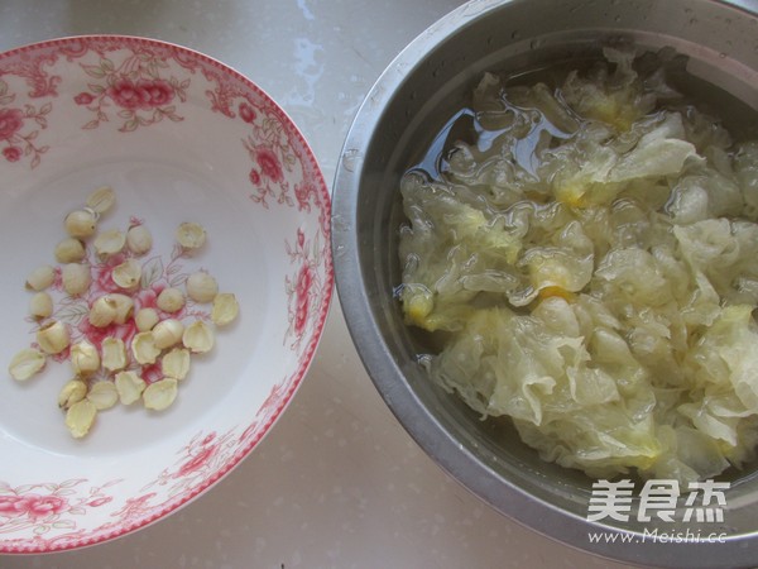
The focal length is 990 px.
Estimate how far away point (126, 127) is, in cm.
42.1
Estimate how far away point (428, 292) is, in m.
0.37
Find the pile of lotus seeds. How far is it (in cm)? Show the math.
Position in the image: (113, 312)
Edges: (82, 436), (138, 224)
Apparent size = sqrt((138 - 82)**2 + (436 - 224)**2) = 219 px
Physical size ~ 8.8 cm
Depth = focal length * physical size / apparent size = 990 * 8.8 / 219 = 39.8 cm
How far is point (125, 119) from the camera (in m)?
0.42
